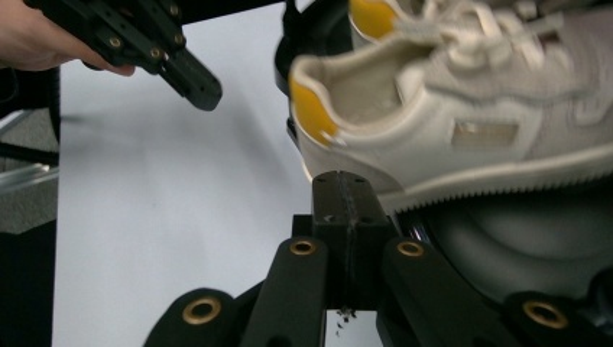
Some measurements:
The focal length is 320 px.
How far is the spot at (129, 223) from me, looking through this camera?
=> 277 millimetres
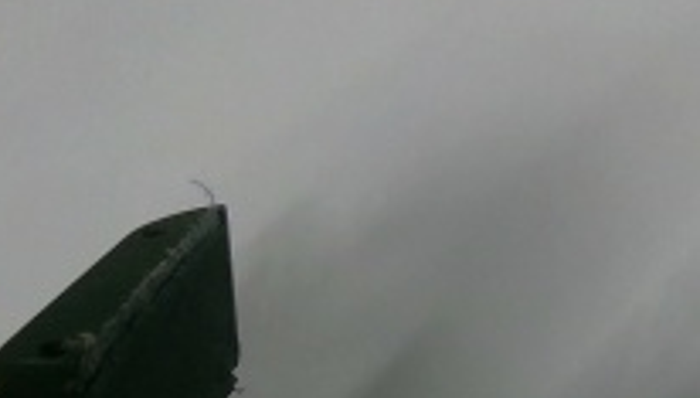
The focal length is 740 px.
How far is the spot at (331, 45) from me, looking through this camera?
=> 165 millimetres
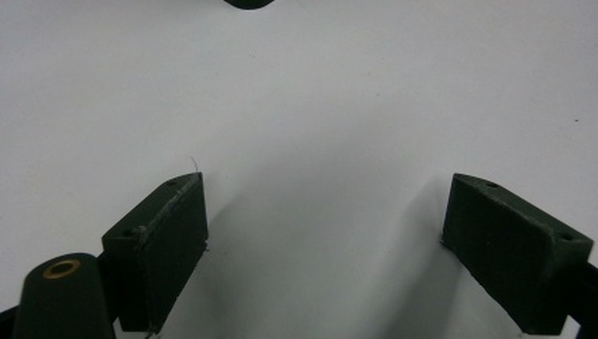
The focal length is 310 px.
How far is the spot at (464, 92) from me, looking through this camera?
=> 136 millimetres
